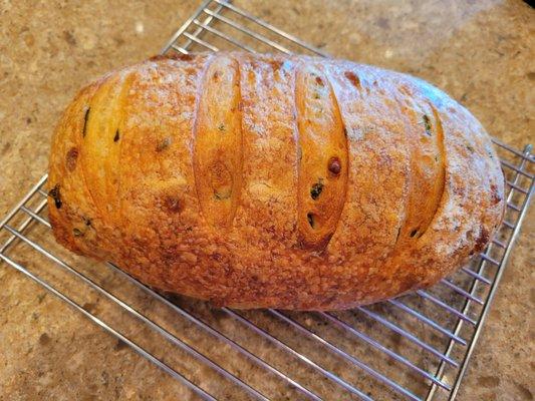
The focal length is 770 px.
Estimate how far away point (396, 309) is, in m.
0.53
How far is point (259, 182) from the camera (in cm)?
44.1
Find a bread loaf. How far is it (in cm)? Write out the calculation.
Location: (273, 180)
Opposite edges: (52, 164), (502, 192)
Size in the image = √((502 − 52)² + (192 − 164)²) = 451 px
Real size ≈ 26.5 cm
Depth = focal length × real size / size in the image = 770 × 26.5 / 451 = 45.2 cm
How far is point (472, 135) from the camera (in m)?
0.48
